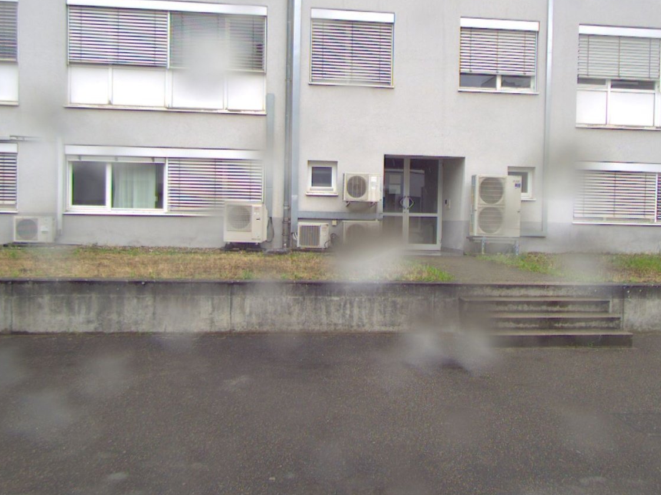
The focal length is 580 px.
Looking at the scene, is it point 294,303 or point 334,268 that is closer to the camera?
point 294,303

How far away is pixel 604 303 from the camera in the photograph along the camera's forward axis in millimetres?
7842

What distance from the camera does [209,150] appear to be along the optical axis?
12691 millimetres

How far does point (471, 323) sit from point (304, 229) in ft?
19.5

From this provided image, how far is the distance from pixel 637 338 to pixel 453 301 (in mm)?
2522

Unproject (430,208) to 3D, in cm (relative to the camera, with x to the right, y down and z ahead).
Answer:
(260, -97, 1508)

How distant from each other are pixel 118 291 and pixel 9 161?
701 cm

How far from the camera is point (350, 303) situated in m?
7.72

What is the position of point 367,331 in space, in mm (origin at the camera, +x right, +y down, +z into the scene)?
(492, 1068, 7698)

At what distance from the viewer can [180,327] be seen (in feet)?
24.3

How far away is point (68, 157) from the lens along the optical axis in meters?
12.5

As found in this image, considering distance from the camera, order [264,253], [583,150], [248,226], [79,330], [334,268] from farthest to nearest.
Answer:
[583,150] > [248,226] > [264,253] > [334,268] > [79,330]

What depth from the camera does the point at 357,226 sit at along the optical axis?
1274 cm

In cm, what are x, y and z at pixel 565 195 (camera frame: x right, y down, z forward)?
(556, -117, 1373)

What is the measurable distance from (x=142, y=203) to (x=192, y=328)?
245 inches

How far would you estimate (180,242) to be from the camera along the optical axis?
12.6 metres

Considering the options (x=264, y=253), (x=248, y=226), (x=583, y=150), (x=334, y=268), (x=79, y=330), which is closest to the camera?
(x=79, y=330)

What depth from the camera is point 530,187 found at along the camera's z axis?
13.7 m

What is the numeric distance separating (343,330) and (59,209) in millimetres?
7816

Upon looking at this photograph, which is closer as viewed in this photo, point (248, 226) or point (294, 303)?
point (294, 303)

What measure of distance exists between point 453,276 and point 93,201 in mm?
8421

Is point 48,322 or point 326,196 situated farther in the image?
point 326,196

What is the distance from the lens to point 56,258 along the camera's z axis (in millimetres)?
9018
